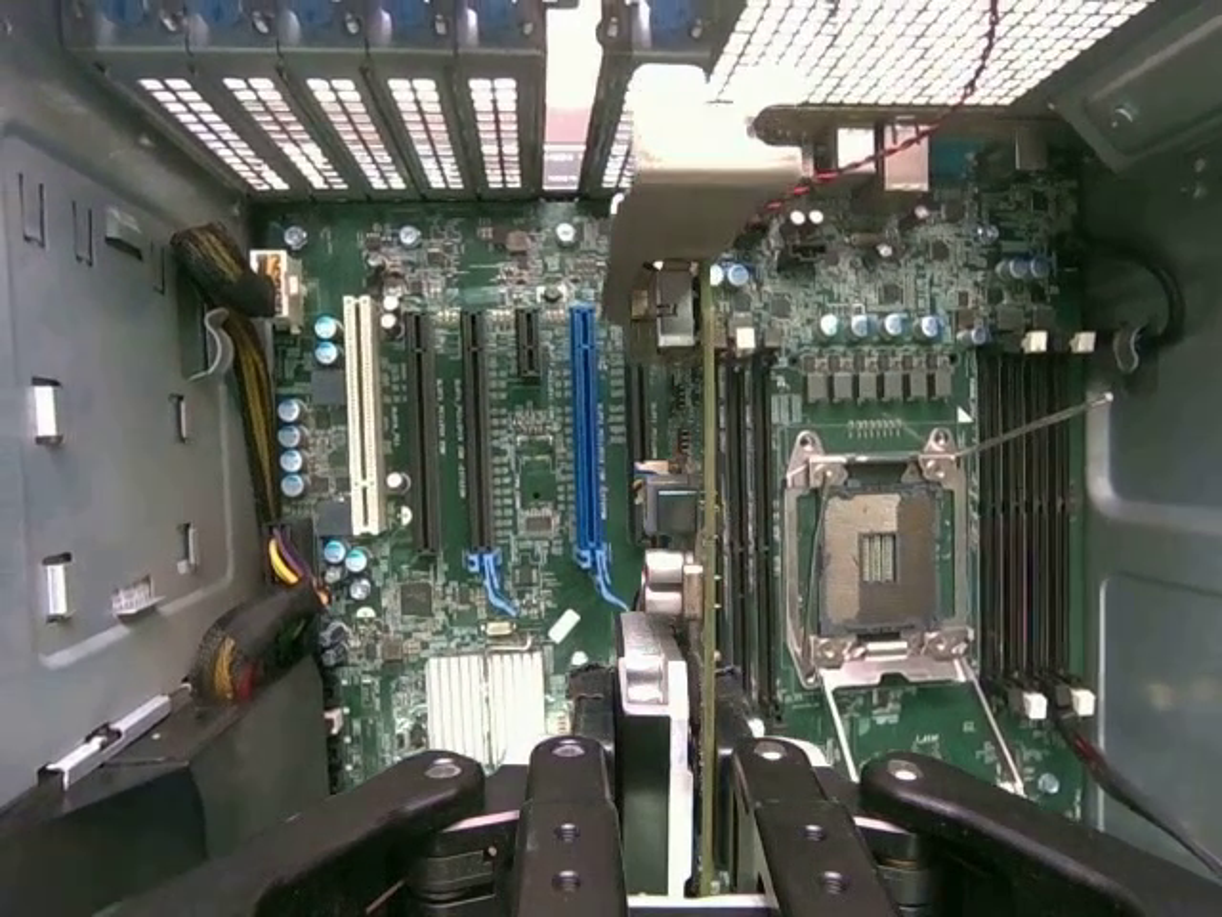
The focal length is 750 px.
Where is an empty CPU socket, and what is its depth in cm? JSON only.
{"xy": [877, 556], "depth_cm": 30.1}
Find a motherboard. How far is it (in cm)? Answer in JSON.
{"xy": [476, 247], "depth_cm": 28.5}
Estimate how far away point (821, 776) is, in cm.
11.2
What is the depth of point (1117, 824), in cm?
30.1
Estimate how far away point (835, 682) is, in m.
0.29
